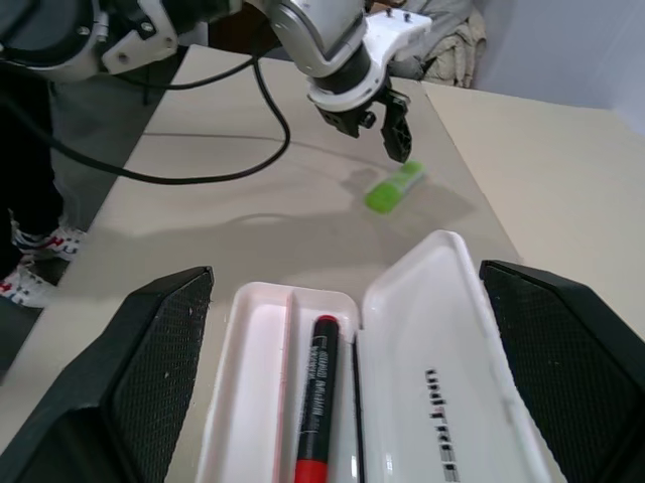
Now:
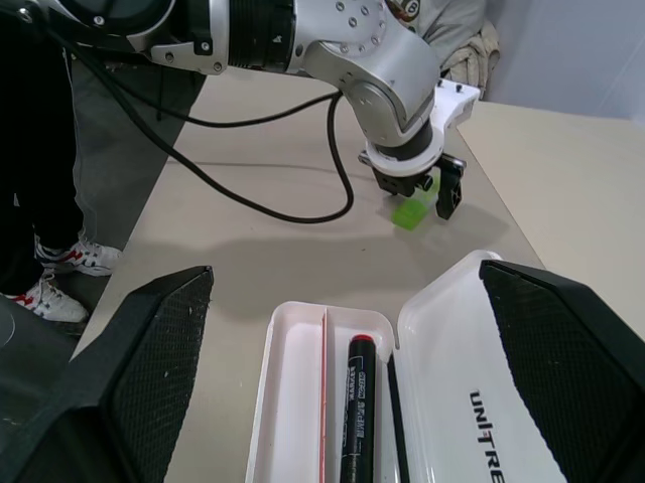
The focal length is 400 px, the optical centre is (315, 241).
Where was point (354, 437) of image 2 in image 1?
[311, 414]
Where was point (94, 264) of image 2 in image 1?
[75, 250]
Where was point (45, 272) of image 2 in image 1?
[24, 258]
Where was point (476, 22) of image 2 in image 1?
[463, 10]
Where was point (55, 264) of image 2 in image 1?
[35, 250]
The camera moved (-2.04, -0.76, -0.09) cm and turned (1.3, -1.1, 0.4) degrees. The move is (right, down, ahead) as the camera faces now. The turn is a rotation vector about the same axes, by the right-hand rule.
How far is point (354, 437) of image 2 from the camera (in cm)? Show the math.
Same point in image 1: (311, 414)
Lens distortion: small
Corrected for the turn = (311, 414) rotated by (-1.3, 1.1, -0.4) degrees = (320, 425)
Disparity in x = 320 − 354 = -34 px
Pixels from centre = 320 − 315 = 5 px
Depth = (focal length × move right − pixels from centre × move ahead) / disparity = (400 × (-2.04) − 5 × (-0.09)) / (-34) = (-816 − (-0.45)) / (-34) = -815.55 / (-34) = 24.0 cm
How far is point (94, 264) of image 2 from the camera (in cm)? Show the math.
Same point in image 1: (75, 250)
Lens distortion: small
Corrected for the turn = (75, 250) rotated by (-1.3, 1.1, -0.4) degrees = (85, 261)
Disparity in x = 85 − 94 = -9 px, too small to triangulate
Estimated depth ≈ 98.4 cm
